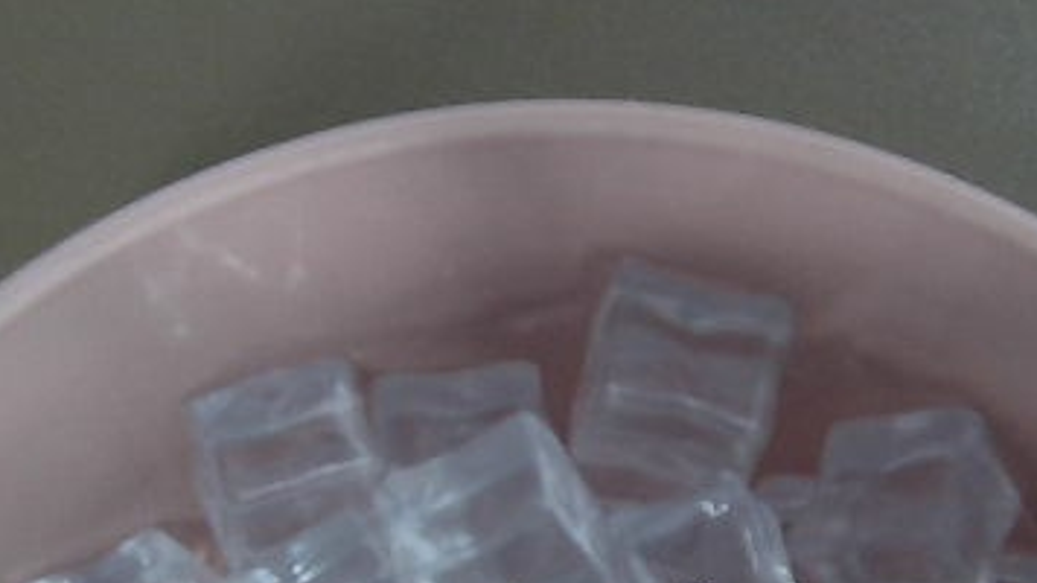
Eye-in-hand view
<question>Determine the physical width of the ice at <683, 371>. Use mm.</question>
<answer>26 mm</answer>
